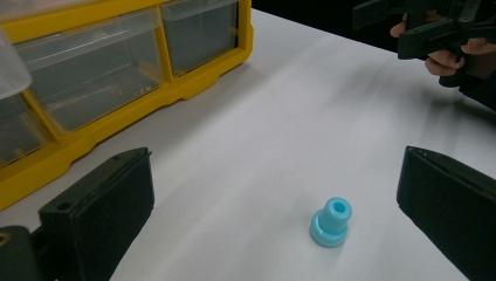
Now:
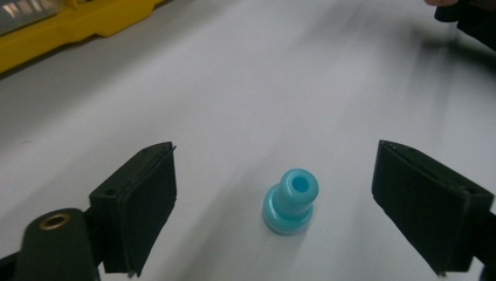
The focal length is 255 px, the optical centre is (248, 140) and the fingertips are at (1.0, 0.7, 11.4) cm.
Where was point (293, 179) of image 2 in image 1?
[334, 204]
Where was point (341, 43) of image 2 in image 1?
[363, 102]
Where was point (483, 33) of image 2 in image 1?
[481, 96]
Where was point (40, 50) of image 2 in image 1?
[148, 111]
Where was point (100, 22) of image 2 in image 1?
[185, 90]
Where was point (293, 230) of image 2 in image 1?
[333, 242]
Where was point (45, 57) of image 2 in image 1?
[147, 115]
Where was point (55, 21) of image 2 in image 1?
[159, 91]
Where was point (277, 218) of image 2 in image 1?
[322, 232]
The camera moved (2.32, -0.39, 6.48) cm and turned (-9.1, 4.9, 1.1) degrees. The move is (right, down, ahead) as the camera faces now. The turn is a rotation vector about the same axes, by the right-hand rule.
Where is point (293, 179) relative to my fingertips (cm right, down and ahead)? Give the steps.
Match in image 1: (334, 204)
Lens distortion: small
Corrected for the turn = (334, 204) rotated by (9.1, -4.9, -1.1) degrees = (309, 160)
Shift in y = 160 - 179 = -19 px
Pixels from centre = 160 - 140 = 20 px
Depth = (focal length * move down - pixels from centre * move ahead) / shift = (255 * (-0.39) - 20 * 6.48) / (-19) = (-99.45 - 129.6) / (-19) = -229.05 / (-19) = 12.1 cm
Right of the camera = (x - centre x) * depth / focal length = (293 - 248) * 12.1 / 255 = 2.1 cm
Down from the camera = (y - centre y) * depth / focal length = (179 - 140) * 12.1 / 255 = 1.9 cm
From the fingertips = (right, down, depth) - fingertips = (2.1, 1.9, 12.1) - (1.0, 0.7, 11.4) = (1.1, 1.2, 0.7) cm
Is that point where the fingertips would close? maybe
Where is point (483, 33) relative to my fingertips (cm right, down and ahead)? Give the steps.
Match in image 1: (481, 96)
Lens distortion: small
Corrected for the turn = (481, 96) rotated by (9.1, -4.9, -1.1) degrees = (451, 53)
Shift in x = 451 - 483 = -32 px
Pixels from centre = 451 - 248 = 203 px
Depth = (focal length * move right - pixels from centre * move ahead) / shift = (255 * 2.32 - 203 * 6.48) / (-32) = (591.6 - 1315.44) / (-32) = -723.84 / (-32) = 22.6 cm
Right of the camera ~ 21.0 cm
Down from the camera ~ -9.6 cm
From the fingertips = (right, down, depth) - fingertips = (21.0, -9.6, 22.6) - (1.0, 0.7, 11.4) = (20.0, -10.3, 11.2) cm
Is that point where the fingertips would close? no
